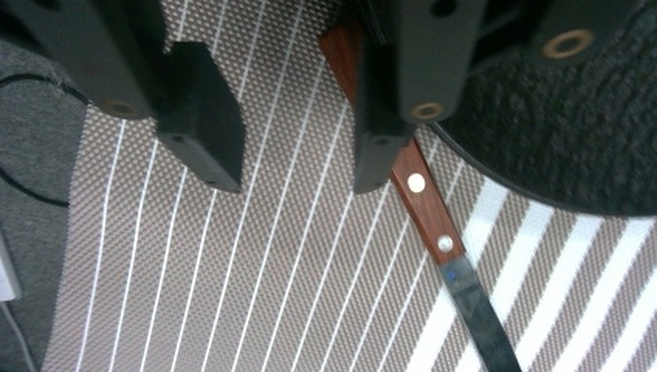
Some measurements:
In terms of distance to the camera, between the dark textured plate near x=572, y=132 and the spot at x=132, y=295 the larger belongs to the spot at x=132, y=295.
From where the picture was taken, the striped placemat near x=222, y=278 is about fourteen centimetres away.
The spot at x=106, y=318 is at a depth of fourteen centimetres.
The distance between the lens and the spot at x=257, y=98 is twelve centimetres.
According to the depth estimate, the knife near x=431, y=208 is thirteen centimetres from the camera.
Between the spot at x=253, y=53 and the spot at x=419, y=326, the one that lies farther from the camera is the spot at x=419, y=326.
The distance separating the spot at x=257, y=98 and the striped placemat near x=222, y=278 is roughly seven centimetres.
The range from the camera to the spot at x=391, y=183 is thirteen centimetres.
